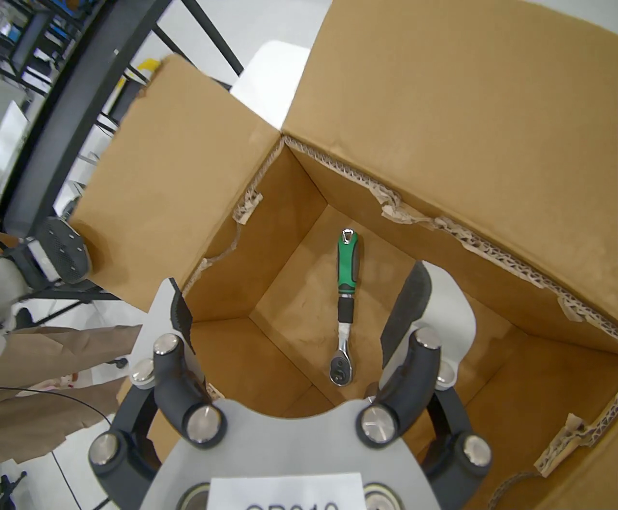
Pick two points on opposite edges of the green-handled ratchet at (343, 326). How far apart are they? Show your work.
Real size ≈ 19.9 cm
Endpoints: (340, 386), (350, 229)
Size in pixels = √((350 - 340)² + (386 - 229)²) = 157 px
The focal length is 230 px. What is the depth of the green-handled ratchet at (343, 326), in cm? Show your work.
Distance = focal length × real size / size in pixels = 230 × 19.9 / 157 = 29.2 cm
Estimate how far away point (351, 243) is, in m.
0.31
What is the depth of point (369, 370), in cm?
29.6
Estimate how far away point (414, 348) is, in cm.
7.4
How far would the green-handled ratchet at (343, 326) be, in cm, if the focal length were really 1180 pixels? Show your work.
Distance = focal length × real size / size in pixels = 1180 × 19.9 / 157 = 149.6 cm
